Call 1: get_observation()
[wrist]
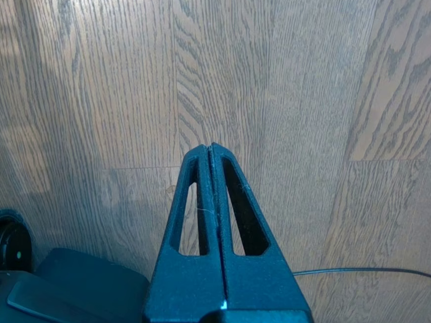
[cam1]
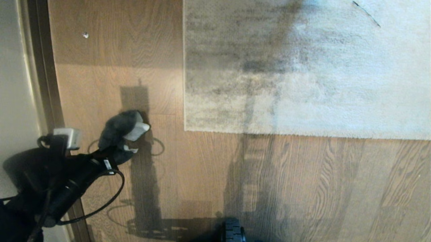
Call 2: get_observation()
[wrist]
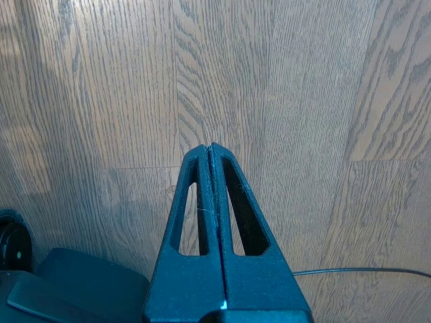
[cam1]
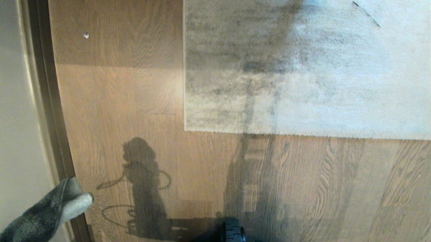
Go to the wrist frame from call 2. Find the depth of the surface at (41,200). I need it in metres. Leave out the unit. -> 0.502
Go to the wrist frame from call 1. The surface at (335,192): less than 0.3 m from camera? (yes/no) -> no
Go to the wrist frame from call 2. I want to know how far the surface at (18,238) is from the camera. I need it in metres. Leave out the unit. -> 0.470
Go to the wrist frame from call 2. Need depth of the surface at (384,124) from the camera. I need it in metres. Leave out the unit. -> 0.485
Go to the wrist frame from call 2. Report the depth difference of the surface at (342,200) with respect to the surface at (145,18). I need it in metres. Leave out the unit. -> 0.138
